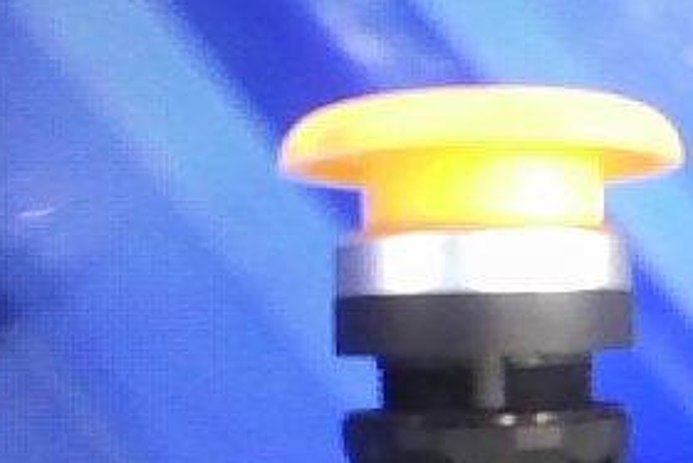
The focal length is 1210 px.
Question: What's the depth to the yellow-capped button at (444,159)? Roughly is fine.
Answer: 10 cm

Question: Roughly how long would you say the yellow-capped button at (444,159) is? Roughly is fine.
Answer: 4 cm

Question: How wide does the hand have to open to take the yellow-capped button at (444,159)? Roughly is fine.
Answer: 1 cm

